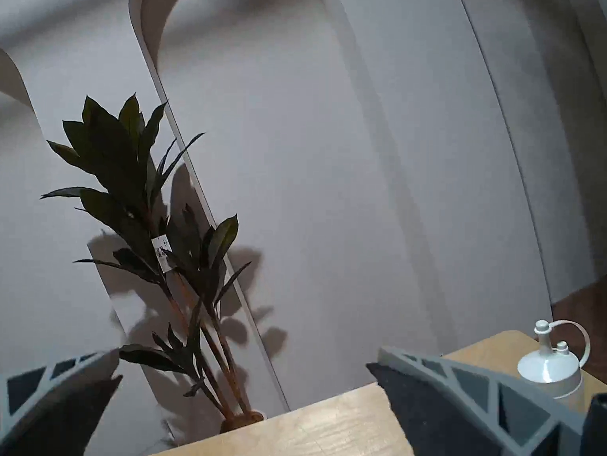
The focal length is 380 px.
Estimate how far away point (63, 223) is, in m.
1.673
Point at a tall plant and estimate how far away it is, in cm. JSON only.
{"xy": [109, 147], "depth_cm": 118.2}
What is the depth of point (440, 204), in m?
1.535
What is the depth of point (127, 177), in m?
1.227
